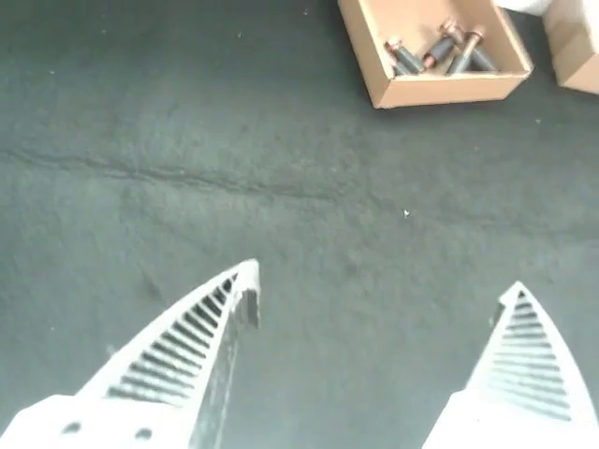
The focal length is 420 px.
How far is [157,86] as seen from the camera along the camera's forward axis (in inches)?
14.00

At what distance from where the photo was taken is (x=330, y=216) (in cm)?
33.7

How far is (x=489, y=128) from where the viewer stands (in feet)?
1.31

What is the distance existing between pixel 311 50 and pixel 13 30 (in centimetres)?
25.5

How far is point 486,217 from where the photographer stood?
36.2 centimetres

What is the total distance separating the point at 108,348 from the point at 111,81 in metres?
0.21

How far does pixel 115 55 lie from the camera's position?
0.36 metres

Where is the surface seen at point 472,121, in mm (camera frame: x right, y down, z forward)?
(163, -97, 400)

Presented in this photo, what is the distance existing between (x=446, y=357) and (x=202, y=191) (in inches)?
8.67

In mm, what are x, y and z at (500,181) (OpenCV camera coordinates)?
(179, -37, 379)

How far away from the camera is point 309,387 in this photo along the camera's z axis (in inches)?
11.21

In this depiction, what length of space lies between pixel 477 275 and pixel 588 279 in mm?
101

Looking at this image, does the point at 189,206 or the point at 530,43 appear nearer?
the point at 189,206

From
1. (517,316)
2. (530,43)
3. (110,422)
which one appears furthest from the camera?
(530,43)

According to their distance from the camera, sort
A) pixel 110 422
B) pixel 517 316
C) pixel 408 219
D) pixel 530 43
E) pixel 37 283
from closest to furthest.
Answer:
pixel 110 422 < pixel 517 316 < pixel 37 283 < pixel 408 219 < pixel 530 43

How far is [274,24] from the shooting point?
40.5 cm

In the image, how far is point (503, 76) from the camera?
0.39m

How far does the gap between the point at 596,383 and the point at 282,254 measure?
25.9cm

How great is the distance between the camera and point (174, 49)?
0.37 metres

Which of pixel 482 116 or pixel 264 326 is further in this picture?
pixel 482 116

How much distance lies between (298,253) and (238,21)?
0.766 feet

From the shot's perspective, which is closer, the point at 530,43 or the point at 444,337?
the point at 444,337

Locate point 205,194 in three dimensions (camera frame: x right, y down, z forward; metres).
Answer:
(-0.072, -0.023, 0.326)
